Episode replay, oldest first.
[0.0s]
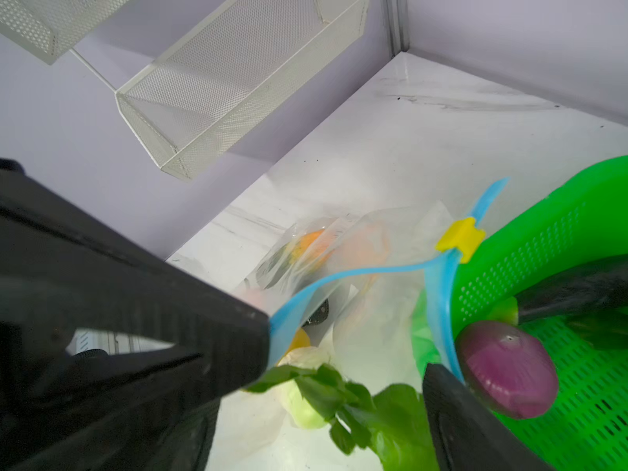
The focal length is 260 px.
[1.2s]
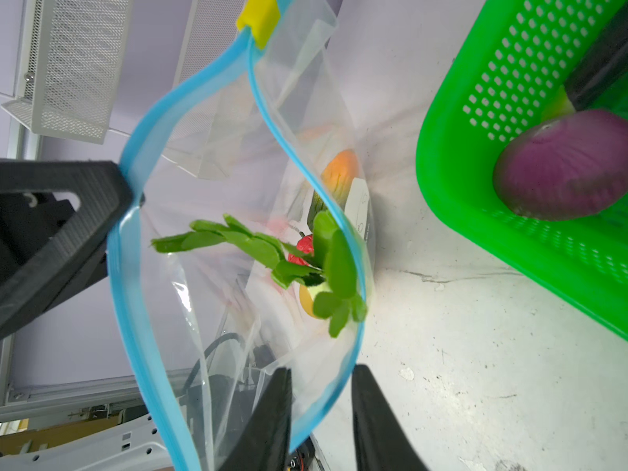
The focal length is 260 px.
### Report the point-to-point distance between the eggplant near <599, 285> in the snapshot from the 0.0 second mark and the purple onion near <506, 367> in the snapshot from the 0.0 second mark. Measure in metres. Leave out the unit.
0.12

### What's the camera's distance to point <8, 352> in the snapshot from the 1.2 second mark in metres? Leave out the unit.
0.49

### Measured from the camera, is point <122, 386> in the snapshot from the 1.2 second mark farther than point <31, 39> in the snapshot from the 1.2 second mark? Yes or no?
yes

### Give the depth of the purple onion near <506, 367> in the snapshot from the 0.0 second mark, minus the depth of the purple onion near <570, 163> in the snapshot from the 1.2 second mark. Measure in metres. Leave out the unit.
0.06

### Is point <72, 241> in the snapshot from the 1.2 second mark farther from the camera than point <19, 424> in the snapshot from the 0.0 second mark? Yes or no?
yes

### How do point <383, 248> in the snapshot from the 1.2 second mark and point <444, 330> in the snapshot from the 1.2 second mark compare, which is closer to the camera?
point <444, 330> in the snapshot from the 1.2 second mark

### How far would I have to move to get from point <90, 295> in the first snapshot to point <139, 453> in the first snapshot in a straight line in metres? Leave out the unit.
0.04

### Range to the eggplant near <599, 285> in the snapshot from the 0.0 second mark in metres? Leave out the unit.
0.23

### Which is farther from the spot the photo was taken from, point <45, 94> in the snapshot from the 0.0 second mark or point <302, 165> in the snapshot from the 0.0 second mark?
point <302, 165> in the snapshot from the 0.0 second mark

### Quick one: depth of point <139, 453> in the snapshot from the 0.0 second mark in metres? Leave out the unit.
0.06

